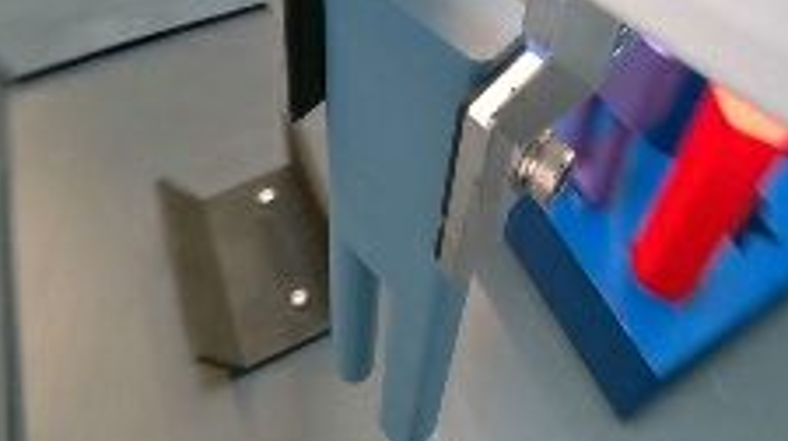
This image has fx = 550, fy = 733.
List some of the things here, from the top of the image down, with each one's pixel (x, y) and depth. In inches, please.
- purple block: [649, 92], 11.6 in
- dark metal bracket: [250, 257], 15.8 in

